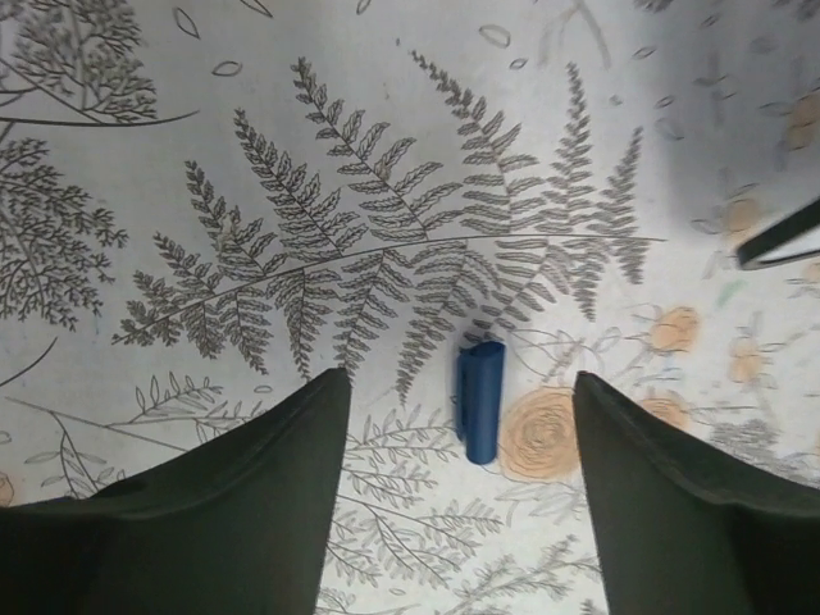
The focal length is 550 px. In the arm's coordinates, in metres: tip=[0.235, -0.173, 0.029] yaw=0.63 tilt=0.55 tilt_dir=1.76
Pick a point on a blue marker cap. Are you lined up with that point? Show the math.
Blue marker cap: pixel (482, 358)
Going straight down, the gripper lands at: (443, 344)
Offset right in the picture ~ 0.011 m
Offset up in the picture ~ -0.002 m
Picture right, in the arm's axes = (cos(yaw), sin(yaw)) = (cos(0.63), sin(0.63)) = (0.808, 0.589)
Picture up, in the arm's axes = (-sin(yaw), cos(yaw)) = (-0.589, 0.808)
Move = offset right * picture right + offset up * picture up = 0.011 * (0.808, 0.589) + (-0.002) * (-0.589, 0.808) = (0.010, 0.005) m
Target = tip + move = (0.235, -0.173) + (0.010, 0.005) = (0.245, -0.168) m
Distance to move = sqrt(0.010**2 + 0.005**2) = 0.011 m
Lined up (within 0.02 m)? 0.011 < 0.02, so yes
